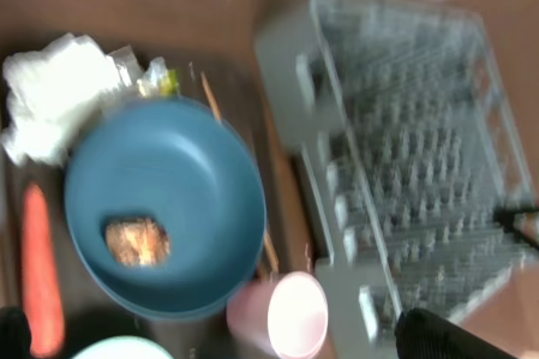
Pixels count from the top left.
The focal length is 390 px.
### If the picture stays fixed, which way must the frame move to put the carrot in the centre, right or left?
left

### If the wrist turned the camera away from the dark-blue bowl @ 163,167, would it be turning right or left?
right

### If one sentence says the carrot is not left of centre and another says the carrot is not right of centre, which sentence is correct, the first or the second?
the second

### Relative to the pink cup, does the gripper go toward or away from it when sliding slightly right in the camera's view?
toward

